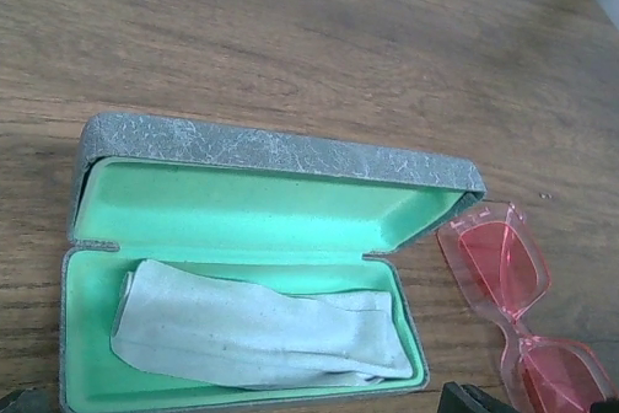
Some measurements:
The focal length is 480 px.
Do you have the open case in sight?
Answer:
yes
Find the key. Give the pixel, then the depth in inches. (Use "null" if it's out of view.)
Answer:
null
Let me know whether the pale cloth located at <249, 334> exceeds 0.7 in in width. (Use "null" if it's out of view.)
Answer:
yes
